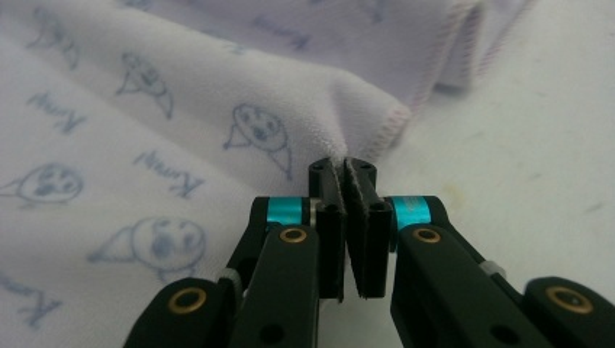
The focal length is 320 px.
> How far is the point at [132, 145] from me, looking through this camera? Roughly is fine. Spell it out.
Twelve centimetres.
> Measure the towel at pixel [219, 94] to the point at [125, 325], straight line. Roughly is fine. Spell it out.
Nine centimetres.
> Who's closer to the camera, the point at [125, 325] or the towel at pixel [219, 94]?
The point at [125, 325].
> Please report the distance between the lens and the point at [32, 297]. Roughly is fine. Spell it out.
Nine centimetres.
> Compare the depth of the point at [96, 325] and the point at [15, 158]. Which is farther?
The point at [15, 158].
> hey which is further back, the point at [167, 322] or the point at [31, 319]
The point at [31, 319].
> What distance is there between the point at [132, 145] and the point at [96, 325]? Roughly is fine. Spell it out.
Seven centimetres.
